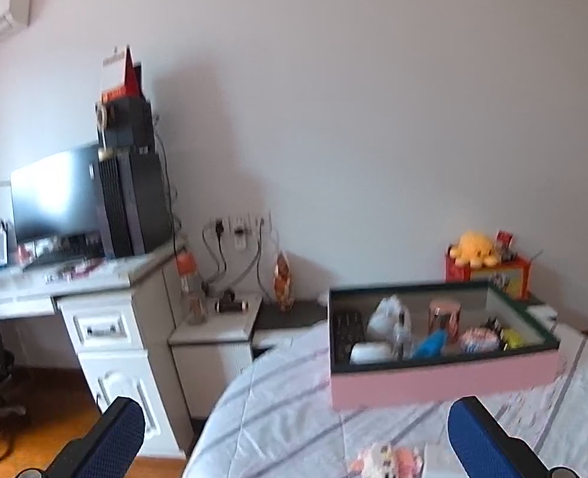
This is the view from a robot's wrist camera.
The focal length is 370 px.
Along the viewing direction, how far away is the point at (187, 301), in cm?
The estimated depth of the point at (187, 301) from the camera is 129.9 centimeters.
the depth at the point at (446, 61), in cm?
The camera sees the point at (446, 61) at a depth of 135.7 centimeters.
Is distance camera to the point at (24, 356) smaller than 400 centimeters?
yes
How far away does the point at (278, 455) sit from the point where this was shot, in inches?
In camera coordinates, the point at (278, 455) has a depth of 11.9 inches.
